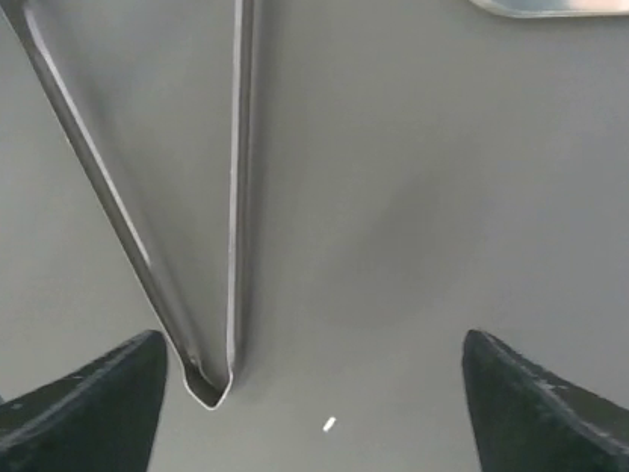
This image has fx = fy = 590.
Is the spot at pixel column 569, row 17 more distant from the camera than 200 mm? Yes.
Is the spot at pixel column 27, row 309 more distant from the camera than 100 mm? Yes.
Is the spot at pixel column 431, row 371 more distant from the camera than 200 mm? Yes.
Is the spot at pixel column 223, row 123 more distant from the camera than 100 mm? Yes.
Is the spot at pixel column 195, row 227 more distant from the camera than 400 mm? No.
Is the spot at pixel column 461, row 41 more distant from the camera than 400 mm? No.
